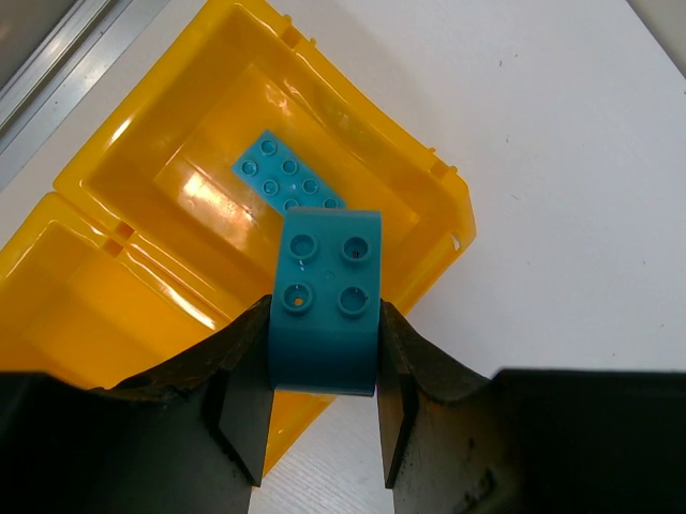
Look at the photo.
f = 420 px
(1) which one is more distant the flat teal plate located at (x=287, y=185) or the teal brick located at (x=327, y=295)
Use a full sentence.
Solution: For the flat teal plate located at (x=287, y=185) versus the teal brick located at (x=327, y=295), the deeper object is the flat teal plate.
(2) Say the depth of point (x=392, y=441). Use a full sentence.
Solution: The distance between the lens and point (x=392, y=441) is 94mm.
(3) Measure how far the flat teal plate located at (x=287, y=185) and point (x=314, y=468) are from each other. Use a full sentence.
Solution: The actual distance between the flat teal plate located at (x=287, y=185) and point (x=314, y=468) is close to 199mm.
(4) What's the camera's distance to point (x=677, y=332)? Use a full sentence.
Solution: From the look of it, point (x=677, y=332) is 321mm from the camera.
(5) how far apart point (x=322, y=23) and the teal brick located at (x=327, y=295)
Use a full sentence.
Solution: The distance from point (x=322, y=23) to the teal brick located at (x=327, y=295) is 203mm.
